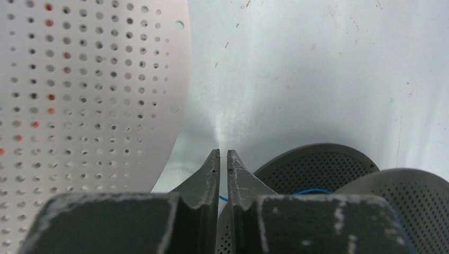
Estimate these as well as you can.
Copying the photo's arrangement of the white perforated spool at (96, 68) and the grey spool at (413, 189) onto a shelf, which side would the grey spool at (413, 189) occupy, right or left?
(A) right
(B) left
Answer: A
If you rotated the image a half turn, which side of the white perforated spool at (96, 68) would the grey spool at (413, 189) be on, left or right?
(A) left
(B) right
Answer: A
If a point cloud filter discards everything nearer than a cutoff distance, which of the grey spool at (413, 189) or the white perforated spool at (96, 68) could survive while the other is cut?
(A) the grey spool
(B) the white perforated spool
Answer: A
